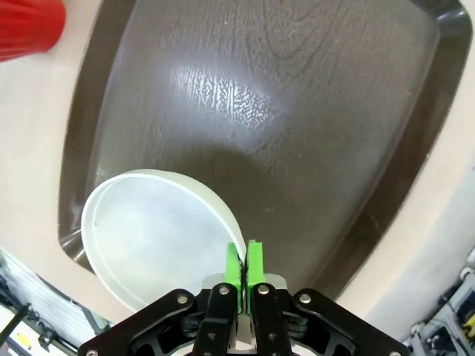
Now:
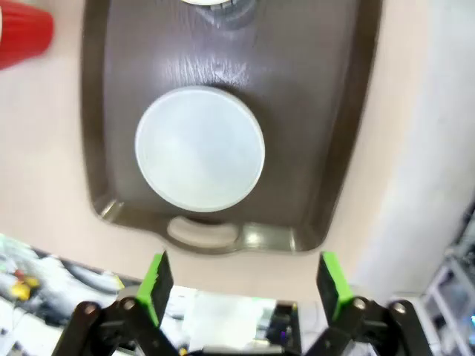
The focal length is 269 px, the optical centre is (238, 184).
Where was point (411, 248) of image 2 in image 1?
[378, 319]
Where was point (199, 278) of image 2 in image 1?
hidden
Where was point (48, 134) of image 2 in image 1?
[32, 143]
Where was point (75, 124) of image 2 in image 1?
[60, 144]
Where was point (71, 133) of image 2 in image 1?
[54, 152]
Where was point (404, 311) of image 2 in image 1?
on the gripper
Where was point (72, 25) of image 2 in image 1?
[81, 30]
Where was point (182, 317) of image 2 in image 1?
hidden
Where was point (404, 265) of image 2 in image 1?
hidden
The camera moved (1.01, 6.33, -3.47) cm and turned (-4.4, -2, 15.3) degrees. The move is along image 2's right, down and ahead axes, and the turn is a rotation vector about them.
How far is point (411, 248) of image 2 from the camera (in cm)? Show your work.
In image 1: (378, 319)
Lens distortion: too large to triangulate
Depth ≈ 141.0 cm
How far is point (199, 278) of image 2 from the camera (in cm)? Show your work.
In image 1: hidden, so can't triangulate
Depth ≈ 37.6 cm
